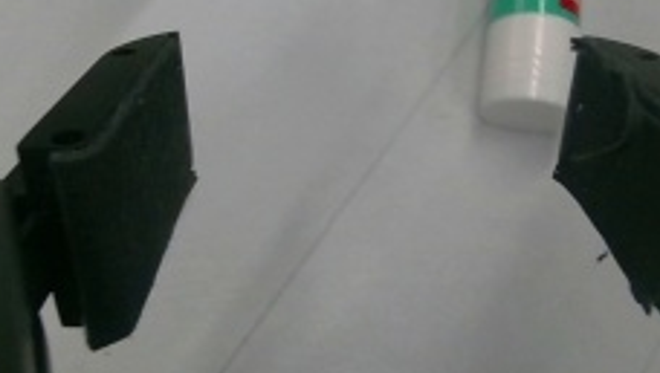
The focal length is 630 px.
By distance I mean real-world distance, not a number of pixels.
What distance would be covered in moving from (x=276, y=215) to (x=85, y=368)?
63 mm

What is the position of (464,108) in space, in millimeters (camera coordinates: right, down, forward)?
(40, -23, 186)

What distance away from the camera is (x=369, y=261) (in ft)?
0.577

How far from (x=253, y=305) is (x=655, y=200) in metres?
0.112

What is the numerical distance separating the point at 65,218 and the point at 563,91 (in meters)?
0.131

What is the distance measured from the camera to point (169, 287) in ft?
0.566

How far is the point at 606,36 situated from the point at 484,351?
10.4 centimetres

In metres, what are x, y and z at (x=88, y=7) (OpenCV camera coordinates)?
(-0.074, -0.055, 0.189)

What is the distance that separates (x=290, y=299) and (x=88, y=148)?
0.344 feet

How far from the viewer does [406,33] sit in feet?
0.626

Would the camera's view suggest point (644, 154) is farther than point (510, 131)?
No

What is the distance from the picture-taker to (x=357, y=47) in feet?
0.621

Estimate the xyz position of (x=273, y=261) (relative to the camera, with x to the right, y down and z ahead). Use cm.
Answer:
(-1.6, 2.0, 17.5)

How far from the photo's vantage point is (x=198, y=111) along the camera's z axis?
0.183 m

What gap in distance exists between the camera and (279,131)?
18.3 cm

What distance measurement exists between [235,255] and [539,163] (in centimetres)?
9.1

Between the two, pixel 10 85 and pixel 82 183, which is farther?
pixel 10 85

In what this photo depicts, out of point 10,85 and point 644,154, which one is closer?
point 644,154

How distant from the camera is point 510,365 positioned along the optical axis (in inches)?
6.72

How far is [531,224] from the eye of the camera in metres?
0.179

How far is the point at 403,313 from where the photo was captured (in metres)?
0.173
